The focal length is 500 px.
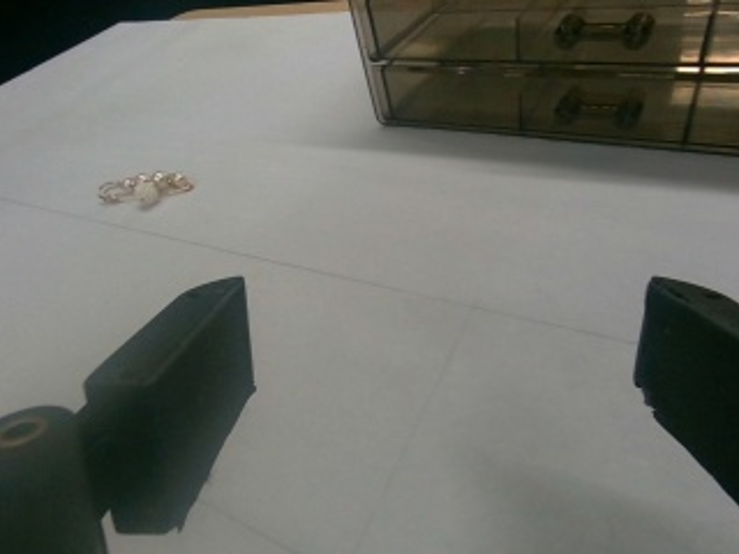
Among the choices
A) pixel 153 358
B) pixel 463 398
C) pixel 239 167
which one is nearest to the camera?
pixel 153 358

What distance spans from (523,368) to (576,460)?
3.2cm

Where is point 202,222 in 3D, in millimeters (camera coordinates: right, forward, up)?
(-83, 254, 27)

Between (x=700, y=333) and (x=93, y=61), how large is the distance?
0.576m

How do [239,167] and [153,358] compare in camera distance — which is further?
[239,167]

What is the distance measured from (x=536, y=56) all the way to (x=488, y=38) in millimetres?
23

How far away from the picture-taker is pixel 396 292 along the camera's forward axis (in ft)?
0.619

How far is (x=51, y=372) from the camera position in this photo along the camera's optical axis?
0.661 feet

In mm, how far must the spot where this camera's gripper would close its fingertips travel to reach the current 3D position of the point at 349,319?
77

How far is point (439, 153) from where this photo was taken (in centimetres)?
24.9

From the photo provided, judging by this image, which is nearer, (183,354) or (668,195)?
(183,354)

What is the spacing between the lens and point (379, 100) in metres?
0.270

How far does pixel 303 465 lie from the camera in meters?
0.148

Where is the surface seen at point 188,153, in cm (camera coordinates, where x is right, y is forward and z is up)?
(-11.1, 31.5, 7.6)

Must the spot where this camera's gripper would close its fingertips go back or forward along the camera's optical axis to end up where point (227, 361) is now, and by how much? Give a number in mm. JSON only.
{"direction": "back", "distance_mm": 24}

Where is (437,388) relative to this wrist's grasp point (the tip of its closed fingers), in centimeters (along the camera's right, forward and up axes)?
(0.6, 4.3, -2.8)

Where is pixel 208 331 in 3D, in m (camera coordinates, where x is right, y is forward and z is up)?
(-0.025, 0.081, -0.009)

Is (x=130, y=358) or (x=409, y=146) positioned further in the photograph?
(x=409, y=146)

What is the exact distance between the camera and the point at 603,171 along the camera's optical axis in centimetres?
21.0

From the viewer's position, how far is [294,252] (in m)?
0.220

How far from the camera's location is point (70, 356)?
20.5 cm

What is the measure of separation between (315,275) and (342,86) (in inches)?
7.16

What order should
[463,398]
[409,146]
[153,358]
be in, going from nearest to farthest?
[153,358] < [463,398] < [409,146]

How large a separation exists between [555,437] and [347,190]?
15.2 cm

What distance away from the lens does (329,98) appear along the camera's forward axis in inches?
12.88

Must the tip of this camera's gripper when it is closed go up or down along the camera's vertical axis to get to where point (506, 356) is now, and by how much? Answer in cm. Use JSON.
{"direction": "down", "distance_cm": 1.9}

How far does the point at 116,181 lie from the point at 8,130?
0.178 metres
